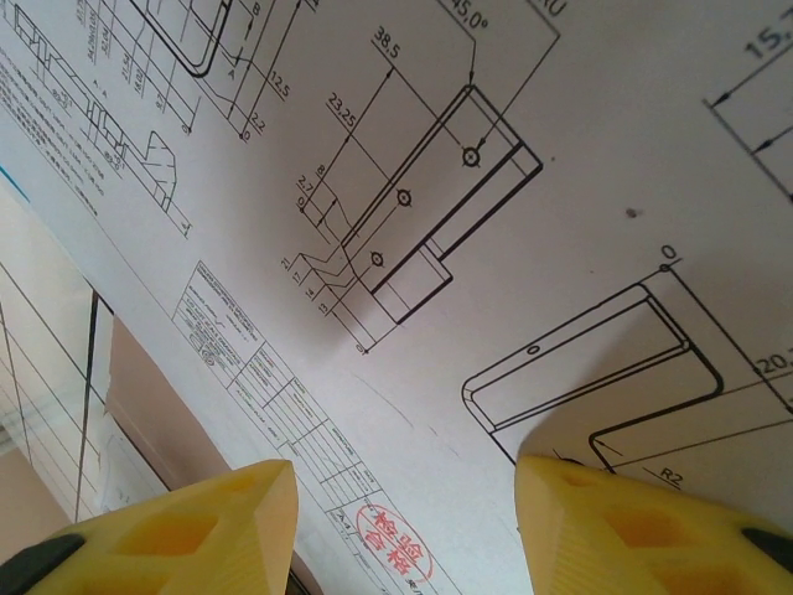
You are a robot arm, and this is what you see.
- In this frame rotated by 180 degrees, is the drawing near 752,110 to the left or right of the red stamp near 387,533?
- Left
- Moving from the drawing near 752,110 to the red stamp near 387,533, does the horizontal pixel coordinate increase?
- No
